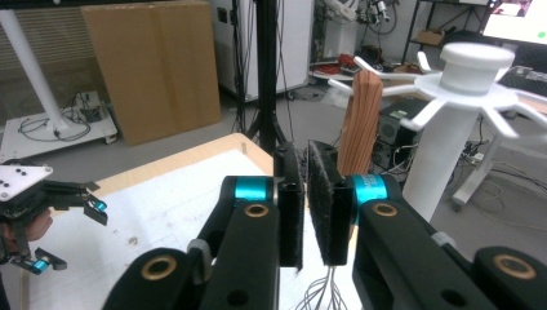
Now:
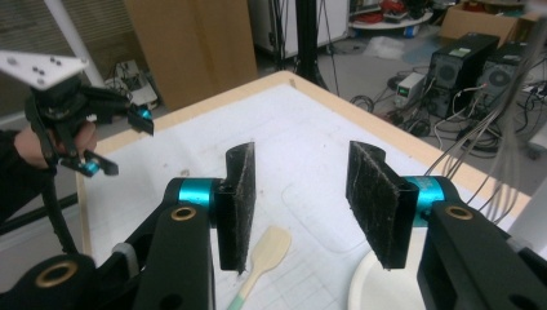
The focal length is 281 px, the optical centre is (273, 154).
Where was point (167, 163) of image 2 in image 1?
[117, 229]
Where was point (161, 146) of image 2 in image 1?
[114, 210]
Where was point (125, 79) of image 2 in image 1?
[85, 110]
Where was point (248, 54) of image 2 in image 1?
[212, 96]
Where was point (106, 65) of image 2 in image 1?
[65, 92]
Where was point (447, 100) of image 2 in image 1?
[388, 153]
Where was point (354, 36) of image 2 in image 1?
[314, 84]
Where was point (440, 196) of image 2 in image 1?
on the gripper
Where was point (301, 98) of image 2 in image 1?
[249, 166]
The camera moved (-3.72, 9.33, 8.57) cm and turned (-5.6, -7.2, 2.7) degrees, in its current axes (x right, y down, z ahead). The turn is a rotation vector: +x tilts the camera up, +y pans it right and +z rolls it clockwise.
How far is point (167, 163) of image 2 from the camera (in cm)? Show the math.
In image 1: (117, 229)
Lens distortion: small
Corrected for the turn = (117, 229) rotated by (5.6, 7.2, -2.7) degrees = (166, 203)
Shift in y = 203 - 163 = 40 px
Pixels from centre = 203 - 154 = 49 px
Depth = (focal length × move down - pixels from centre × move ahead) / shift = (281 × 9.33 - 49 × 8.57) / 40 = (2621.73 - 419.93) / 40 = 2201.8 / 40 = 55.0 cm
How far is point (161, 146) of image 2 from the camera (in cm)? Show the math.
In image 1: (114, 210)
Lens distortion: small
Corrected for the turn = (114, 210) rotated by (5.6, 7.2, -2.7) degrees = (162, 186)
Shift in y = 186 - 146 = 40 px
Pixels from centre = 186 - 154 = 32 px
Depth = (focal length × move down - pixels from centre × move ahead) / shift = (281 × 9.33 - 32 × 8.57) / 40 = (2621.73 - 274.24) / 40 = 2347.49 / 40 = 58.7 cm
